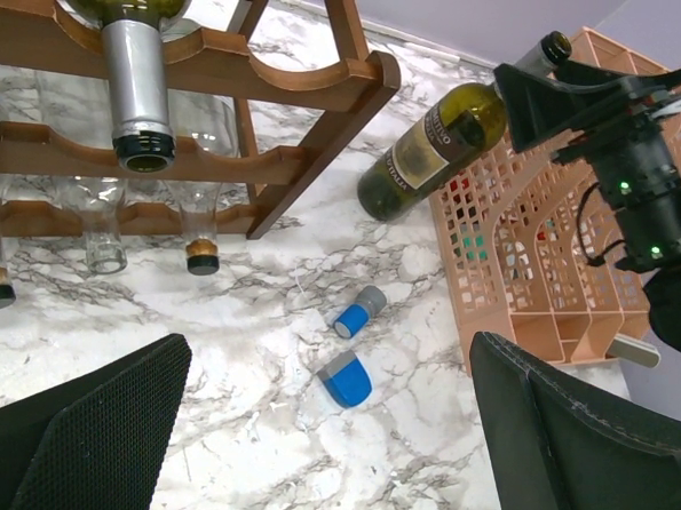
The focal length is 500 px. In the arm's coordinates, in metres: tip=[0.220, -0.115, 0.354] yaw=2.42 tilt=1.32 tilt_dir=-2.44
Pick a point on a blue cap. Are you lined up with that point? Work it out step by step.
Blue cap: pixel (342, 376)
Spot straight below the gripper: (139, 440)
Error right in the picture ≈ 0.187 m
Error up in the picture ≈ 0.072 m
Picture right, in the arm's axes = (cos(yaw), sin(yaw)) = (cos(2.42), sin(2.42)) = (-0.751, 0.661)
Picture up, in the arm's axes = (-sin(yaw), cos(yaw)) = (-0.661, -0.751)
Move = error right × picture right + error up × picture up = 0.187 × (-0.751, 0.661) + 0.072 × (-0.661, -0.751) = (-0.188, 0.070) m
Target = tip + move = (0.220, -0.115) + (-0.188, 0.070) = (0.032, -0.045) m
Length of the move = √((-0.188)² + 0.070²) = 0.201 m
Lined up (within 0.02 m)? 0.201 ≥ 0.02, so no
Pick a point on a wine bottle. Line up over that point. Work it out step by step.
Wine bottle: pixel (460, 128)
Spot straight below the gripper: (139, 440)
Error right in the picture ≈ 0.229 m
Error up in the picture ≈ 0.297 m
Picture right, in the arm's axes = (cos(yaw), sin(yaw)) = (cos(2.42), sin(2.42)) = (-0.751, 0.661)
Picture up, in the arm's axes = (-sin(yaw), cos(yaw)) = (-0.661, -0.751)
Move = error right × picture right + error up × picture up = 0.229 × (-0.751, 0.661) + 0.297 × (-0.661, -0.751) = (-0.368, -0.072) m
Target = tip + move = (0.220, -0.115) + (-0.368, -0.072) = (-0.148, -0.187) m
Length of the move = √((-0.368)² + (-0.072)²) = 0.375 m
Lined up to begin with (within 0.02 m)? 0.375 ≥ 0.02, so no
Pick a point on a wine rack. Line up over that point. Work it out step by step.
Wine rack: pixel (18, 33)
Spot straight below the gripper: (139, 440)
Error right in the picture ≈ -0.118 m
Error up in the picture ≈ 0.157 m
Picture right, in the arm's axes = (cos(yaw), sin(yaw)) = (cos(2.42), sin(2.42)) = (-0.751, 0.661)
Picture up, in the arm's axes = (-sin(yaw), cos(yaw)) = (-0.661, -0.751)
Move = error right × picture right + error up × picture up = -0.118 × (-0.751, 0.661) + 0.157 × (-0.661, -0.751) = (-0.015, -0.196) m
Target = tip + move = (0.220, -0.115) + (-0.015, -0.196) = (0.205, -0.311) m
Length of the move = √((-0.015)² + (-0.196)²) = 0.197 m
Lined up to begin with (within 0.02 m)? 0.197 ≥ 0.02, so no
